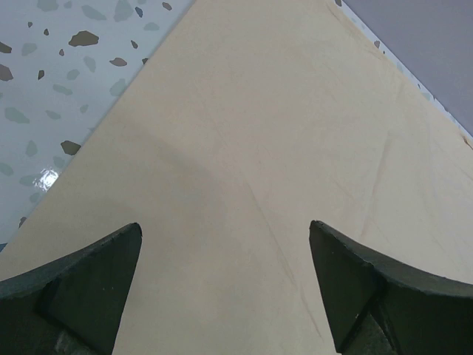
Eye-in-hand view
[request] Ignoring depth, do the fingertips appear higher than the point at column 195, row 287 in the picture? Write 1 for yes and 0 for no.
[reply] 1.
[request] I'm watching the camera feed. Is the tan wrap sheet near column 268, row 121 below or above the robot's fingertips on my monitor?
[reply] In the picture, the tan wrap sheet near column 268, row 121 is above the robot's fingertips.
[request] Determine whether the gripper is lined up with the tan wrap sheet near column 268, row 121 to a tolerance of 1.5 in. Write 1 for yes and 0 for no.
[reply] 0
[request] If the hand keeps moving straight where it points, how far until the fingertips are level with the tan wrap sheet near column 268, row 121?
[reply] 180 mm in the pointing direction.
